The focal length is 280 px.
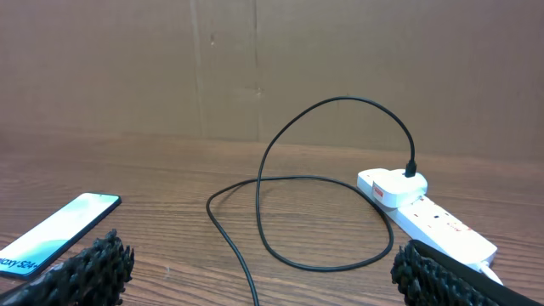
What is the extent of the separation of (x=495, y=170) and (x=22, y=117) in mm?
1195

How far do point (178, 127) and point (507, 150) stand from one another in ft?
2.389

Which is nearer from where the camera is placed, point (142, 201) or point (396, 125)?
point (142, 201)

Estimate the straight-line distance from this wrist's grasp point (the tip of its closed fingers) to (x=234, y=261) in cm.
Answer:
26.0

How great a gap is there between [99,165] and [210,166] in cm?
23.4

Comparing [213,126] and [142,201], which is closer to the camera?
[142,201]

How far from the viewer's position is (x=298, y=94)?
0.599 m

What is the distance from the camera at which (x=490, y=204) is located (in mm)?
423

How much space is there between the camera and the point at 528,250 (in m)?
0.338

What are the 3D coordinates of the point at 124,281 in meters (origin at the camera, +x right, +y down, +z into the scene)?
(-0.049, 0.044, 0.092)

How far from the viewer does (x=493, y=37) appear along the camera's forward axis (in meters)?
0.480

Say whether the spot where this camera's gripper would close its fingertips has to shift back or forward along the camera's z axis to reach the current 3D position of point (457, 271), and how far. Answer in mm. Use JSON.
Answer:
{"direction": "back", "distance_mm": 24}

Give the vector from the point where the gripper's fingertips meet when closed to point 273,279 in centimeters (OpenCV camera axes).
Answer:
(0.4, 10.8, 21.3)

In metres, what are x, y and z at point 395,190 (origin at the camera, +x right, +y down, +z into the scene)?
(0.171, 0.053, 0.373)

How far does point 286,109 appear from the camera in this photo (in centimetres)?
61.8

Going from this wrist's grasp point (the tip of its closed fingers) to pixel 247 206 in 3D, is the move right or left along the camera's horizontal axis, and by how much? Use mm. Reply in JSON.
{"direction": "left", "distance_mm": 34}

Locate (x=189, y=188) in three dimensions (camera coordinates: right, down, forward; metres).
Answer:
(-0.140, 0.064, 0.484)

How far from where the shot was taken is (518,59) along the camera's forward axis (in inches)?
19.13

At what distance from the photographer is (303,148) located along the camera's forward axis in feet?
2.049

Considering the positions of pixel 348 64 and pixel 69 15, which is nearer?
pixel 348 64

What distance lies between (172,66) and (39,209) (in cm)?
38.0

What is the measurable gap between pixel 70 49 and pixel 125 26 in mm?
177

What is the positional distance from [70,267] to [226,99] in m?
0.592

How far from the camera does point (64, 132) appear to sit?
2.477 ft

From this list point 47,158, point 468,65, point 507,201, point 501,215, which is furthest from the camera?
point 47,158

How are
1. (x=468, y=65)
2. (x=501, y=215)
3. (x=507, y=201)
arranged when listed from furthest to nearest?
(x=468, y=65), (x=507, y=201), (x=501, y=215)

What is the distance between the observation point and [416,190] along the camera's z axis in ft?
1.236
